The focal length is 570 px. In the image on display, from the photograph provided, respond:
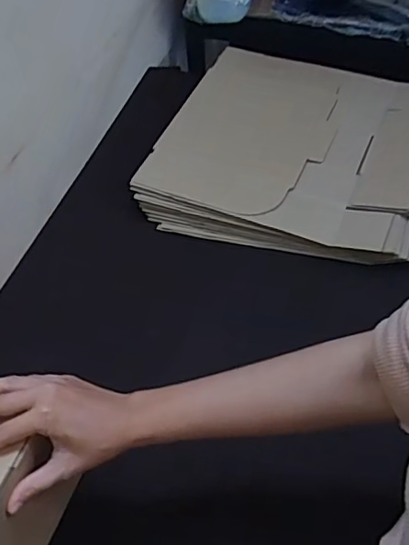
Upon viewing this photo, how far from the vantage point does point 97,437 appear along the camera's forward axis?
17.10 inches

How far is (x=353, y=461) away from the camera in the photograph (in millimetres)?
550

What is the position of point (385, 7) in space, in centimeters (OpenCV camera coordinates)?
(28.1, -41.2, 92.5)

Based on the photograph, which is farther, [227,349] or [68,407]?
[227,349]

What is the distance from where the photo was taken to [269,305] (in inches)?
27.70

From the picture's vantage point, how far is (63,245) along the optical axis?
719mm

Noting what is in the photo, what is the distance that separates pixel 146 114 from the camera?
0.92 meters

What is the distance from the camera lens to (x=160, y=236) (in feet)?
2.54

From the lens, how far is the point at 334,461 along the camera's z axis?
0.55 metres

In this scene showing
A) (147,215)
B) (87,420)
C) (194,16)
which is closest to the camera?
(87,420)

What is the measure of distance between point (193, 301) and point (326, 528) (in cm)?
29.0

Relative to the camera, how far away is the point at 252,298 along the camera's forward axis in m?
0.70

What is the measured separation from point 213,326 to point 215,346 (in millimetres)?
27

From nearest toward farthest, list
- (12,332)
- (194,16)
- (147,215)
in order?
(12,332)
(147,215)
(194,16)

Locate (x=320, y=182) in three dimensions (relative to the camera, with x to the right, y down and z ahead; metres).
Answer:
(0.155, -0.120, 0.784)

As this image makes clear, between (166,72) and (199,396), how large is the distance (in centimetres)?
74.1

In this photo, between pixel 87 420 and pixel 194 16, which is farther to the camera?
pixel 194 16

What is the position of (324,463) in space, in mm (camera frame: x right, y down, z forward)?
(114, 183, 552)

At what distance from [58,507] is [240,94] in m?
0.65

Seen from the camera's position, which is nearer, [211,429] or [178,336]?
[211,429]

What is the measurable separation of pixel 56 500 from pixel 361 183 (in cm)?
54.2

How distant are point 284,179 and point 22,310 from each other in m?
0.39

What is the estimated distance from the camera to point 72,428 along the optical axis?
0.43 m
